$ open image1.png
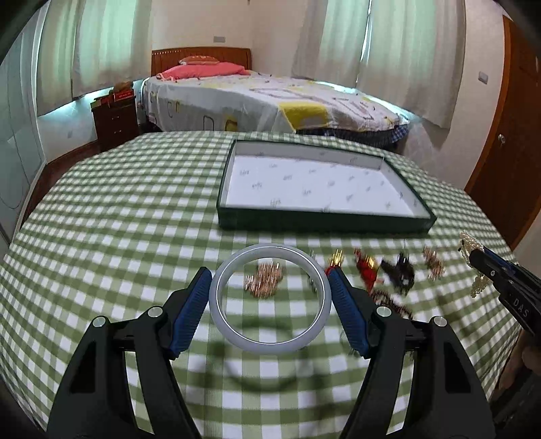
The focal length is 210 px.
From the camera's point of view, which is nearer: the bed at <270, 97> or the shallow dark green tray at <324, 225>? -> Should be the shallow dark green tray.
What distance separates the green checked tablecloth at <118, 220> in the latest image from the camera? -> I'd estimate 23.1 cm.
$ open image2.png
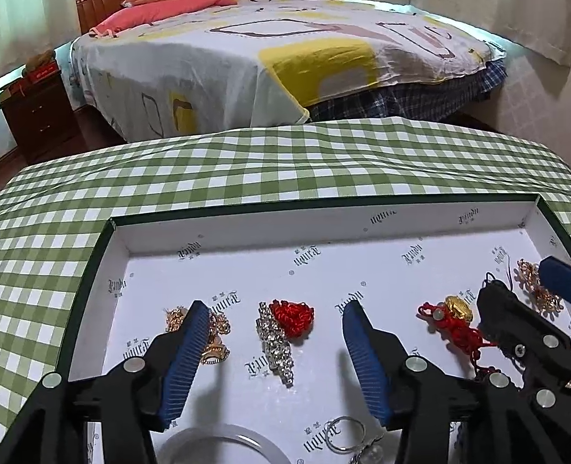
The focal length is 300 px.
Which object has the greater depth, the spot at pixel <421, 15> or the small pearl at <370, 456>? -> The more distant is the spot at pixel <421, 15>.
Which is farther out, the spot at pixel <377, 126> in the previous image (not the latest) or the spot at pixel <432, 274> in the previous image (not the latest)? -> The spot at pixel <377, 126> in the previous image (not the latest) is further away.
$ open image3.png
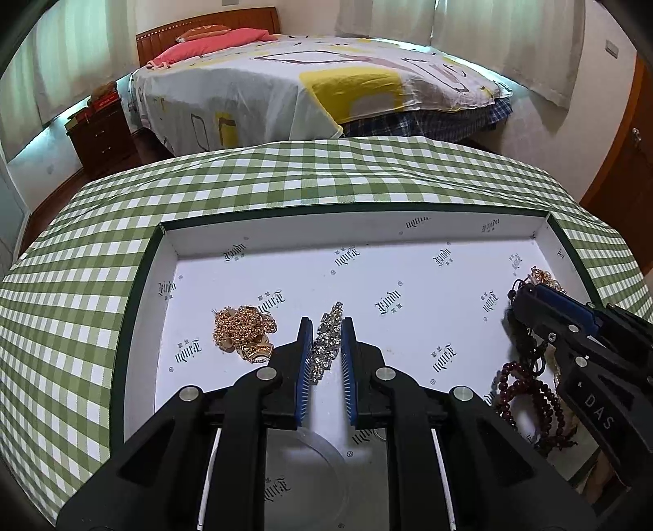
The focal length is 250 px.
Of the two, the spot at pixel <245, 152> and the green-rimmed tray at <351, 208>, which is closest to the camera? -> It's the green-rimmed tray at <351, 208>.
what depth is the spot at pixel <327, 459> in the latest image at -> I'd estimate 9.2 cm.
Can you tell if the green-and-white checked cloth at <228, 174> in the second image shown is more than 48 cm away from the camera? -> no
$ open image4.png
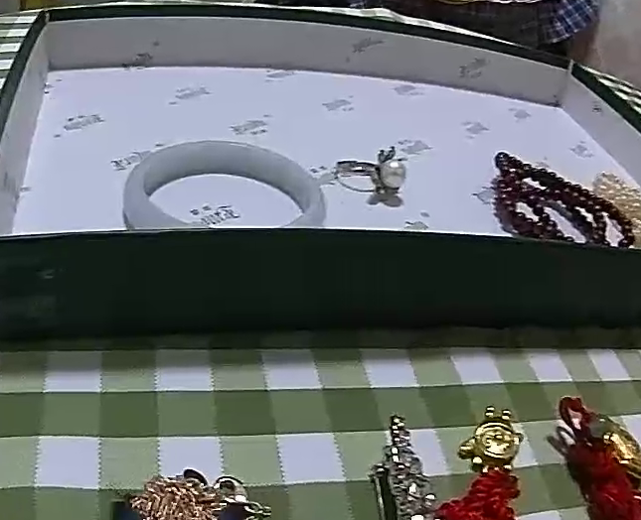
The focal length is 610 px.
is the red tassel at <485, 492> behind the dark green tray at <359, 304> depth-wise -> no
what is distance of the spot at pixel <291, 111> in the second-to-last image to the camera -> I'd say 29.0 cm.
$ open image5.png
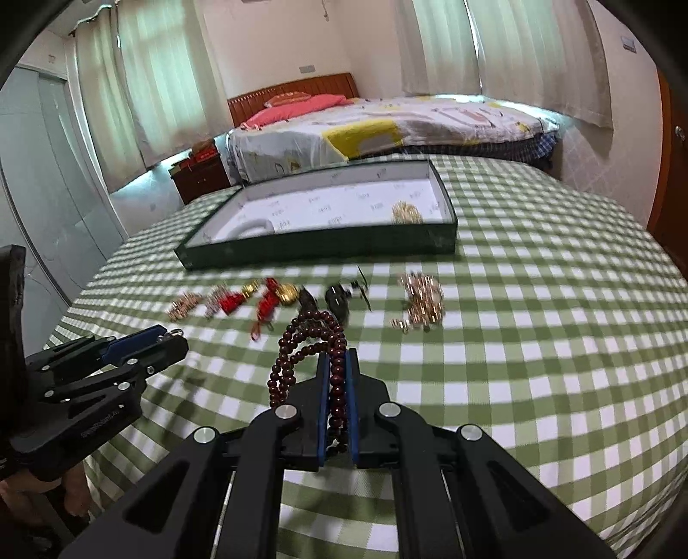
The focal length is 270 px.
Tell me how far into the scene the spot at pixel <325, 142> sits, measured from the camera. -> The spot at pixel <325, 142> sits about 54.5 cm away.
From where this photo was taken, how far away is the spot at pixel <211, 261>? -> Its depth is about 28.9 cm.
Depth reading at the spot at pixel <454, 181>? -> The depth is 34.4 cm.
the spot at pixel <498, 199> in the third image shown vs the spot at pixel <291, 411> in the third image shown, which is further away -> Looks like the spot at pixel <498, 199> in the third image shown.
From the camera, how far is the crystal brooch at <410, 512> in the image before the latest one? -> Looks like 12.4 cm.
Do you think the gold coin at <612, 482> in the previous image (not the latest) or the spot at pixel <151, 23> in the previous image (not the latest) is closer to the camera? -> The gold coin at <612, 482> in the previous image (not the latest) is nearer the lens.
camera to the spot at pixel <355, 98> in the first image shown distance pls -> Around 120.6 cm.
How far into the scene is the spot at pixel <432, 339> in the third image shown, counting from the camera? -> It's roughly 13.4 cm from the lens.
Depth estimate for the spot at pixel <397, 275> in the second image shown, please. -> 17.1 cm, roughly.
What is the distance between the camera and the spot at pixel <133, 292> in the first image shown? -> It's 16.3 cm away.
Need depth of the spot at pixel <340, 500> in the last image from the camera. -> 10.2 cm, roughly.
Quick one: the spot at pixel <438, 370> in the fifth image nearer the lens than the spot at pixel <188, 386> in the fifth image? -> yes
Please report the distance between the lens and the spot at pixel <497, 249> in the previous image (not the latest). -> 16.8 cm from the camera.
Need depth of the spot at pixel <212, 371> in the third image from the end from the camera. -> That's 11.9 cm.
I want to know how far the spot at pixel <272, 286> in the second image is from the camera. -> I'd estimate 16.9 cm.
